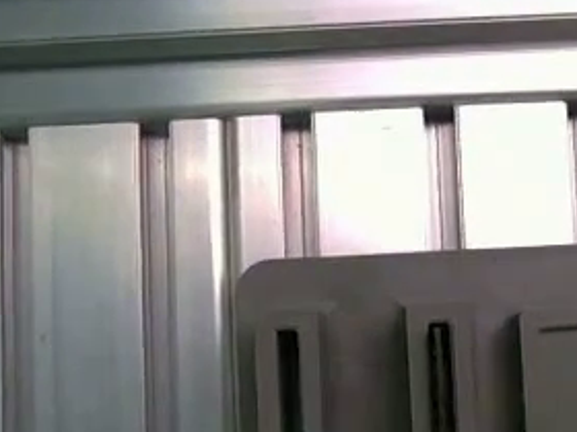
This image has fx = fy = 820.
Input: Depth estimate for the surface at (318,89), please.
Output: 22.4 centimeters
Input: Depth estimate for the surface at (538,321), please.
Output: 19.6 centimeters
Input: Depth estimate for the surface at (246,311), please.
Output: 21.2 centimeters
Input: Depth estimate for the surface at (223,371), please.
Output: 21.6 centimeters
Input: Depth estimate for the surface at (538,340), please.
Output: 19.6 centimeters
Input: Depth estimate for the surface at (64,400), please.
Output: 22.0 centimeters
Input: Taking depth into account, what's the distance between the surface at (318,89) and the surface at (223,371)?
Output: 7.9 centimeters
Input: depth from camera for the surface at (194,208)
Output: 22.4 centimeters
